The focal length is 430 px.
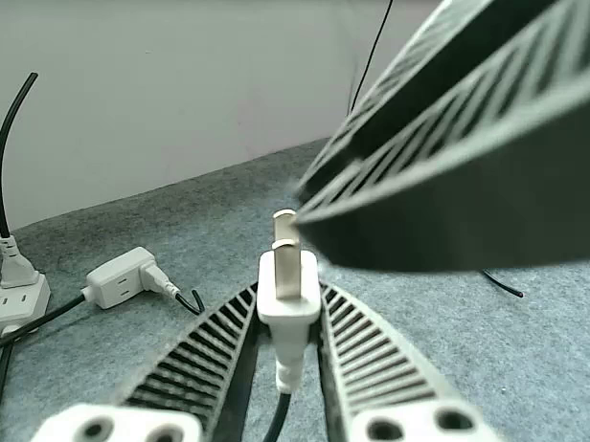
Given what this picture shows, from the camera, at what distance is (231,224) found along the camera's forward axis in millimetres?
448

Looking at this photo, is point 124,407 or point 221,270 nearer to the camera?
point 124,407

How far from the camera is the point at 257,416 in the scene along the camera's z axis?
24.9 cm

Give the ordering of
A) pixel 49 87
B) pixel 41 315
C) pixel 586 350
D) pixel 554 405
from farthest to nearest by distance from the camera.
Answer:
pixel 49 87, pixel 41 315, pixel 586 350, pixel 554 405

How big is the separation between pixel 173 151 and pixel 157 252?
166 mm

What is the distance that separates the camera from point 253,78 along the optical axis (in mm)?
564

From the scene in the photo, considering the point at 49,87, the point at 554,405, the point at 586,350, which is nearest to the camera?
the point at 554,405

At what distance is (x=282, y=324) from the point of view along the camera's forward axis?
0.114 m

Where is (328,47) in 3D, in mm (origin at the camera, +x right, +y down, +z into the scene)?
(48, -254, 634)

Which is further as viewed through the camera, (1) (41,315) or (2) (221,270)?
(2) (221,270)

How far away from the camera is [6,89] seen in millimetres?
382

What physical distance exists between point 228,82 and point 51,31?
0.202 metres

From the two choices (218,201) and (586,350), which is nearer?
(586,350)

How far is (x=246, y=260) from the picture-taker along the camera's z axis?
0.388 metres

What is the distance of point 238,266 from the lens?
0.380 metres

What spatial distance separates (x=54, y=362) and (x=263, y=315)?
239 mm

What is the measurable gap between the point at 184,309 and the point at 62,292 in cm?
10.4

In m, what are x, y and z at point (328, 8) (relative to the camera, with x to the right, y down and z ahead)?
(0.046, -0.296, 0.604)

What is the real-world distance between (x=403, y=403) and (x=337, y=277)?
0.284 meters

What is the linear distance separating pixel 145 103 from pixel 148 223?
134mm

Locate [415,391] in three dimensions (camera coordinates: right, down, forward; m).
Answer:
(0.023, 0.033, 0.083)

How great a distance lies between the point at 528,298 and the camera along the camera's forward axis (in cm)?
34.0

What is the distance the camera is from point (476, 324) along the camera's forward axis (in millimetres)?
314
